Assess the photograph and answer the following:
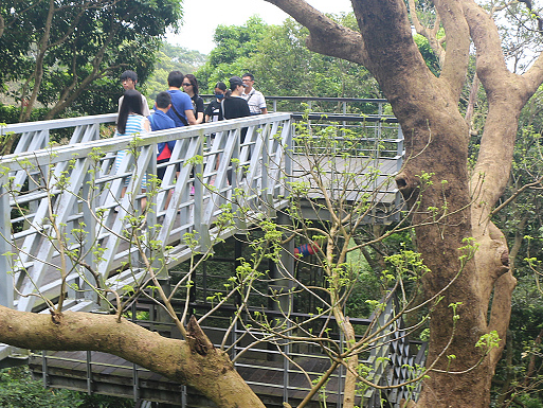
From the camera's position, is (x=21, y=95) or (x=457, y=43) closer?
(x=457, y=43)

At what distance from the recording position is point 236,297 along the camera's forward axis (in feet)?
36.8

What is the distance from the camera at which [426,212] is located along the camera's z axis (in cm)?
655

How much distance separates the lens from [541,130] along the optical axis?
12.6 metres

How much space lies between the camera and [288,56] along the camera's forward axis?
687 inches

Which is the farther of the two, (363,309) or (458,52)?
(363,309)

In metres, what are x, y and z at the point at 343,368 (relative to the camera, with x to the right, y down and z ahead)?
(0.65, 1.48, 6.42)

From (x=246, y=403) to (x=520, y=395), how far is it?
809 cm

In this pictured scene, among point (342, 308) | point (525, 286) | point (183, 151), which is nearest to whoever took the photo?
point (342, 308)

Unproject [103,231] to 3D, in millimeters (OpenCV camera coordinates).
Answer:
(-1257, 207, 5304)

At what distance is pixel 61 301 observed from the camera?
376 cm

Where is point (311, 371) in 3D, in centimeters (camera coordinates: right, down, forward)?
(43, 180, 761)

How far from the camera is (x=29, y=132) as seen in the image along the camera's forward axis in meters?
7.96

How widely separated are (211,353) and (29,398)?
492 cm

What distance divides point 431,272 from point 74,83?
29.6ft

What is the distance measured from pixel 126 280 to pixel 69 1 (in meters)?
8.98

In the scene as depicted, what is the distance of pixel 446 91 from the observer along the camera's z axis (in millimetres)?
7499

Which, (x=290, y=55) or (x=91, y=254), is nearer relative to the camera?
(x=91, y=254)

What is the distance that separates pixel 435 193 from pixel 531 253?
20.0 ft

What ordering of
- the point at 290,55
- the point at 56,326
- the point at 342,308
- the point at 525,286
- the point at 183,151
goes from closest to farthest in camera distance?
the point at 56,326, the point at 342,308, the point at 183,151, the point at 525,286, the point at 290,55

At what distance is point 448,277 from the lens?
6.96 m

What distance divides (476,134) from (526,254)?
2225 mm

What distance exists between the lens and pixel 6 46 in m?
12.8
